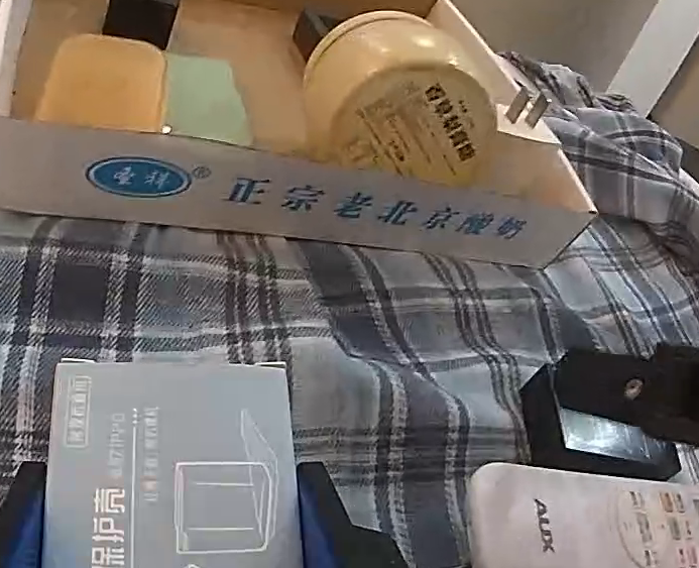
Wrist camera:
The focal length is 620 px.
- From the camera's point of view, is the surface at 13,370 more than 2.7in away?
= Yes
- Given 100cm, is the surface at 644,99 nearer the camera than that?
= No
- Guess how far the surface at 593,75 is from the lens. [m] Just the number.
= 1.680
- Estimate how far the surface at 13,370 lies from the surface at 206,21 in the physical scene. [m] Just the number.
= 0.219
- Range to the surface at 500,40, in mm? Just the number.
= 1365
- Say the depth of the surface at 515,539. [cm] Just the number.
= 15.1
